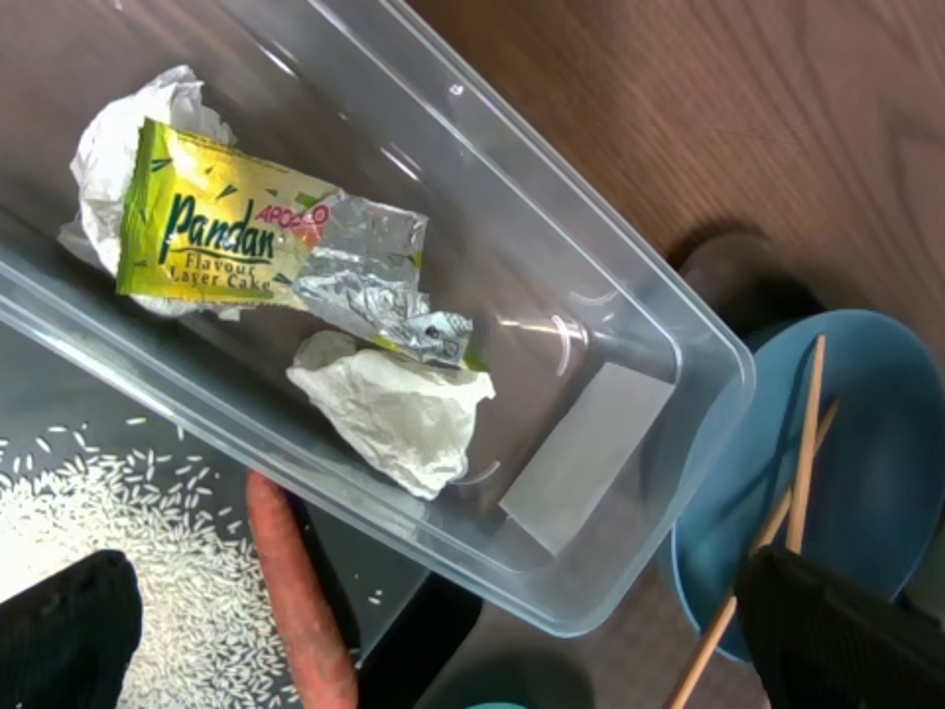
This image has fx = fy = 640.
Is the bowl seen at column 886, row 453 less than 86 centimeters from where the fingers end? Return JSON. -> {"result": true}
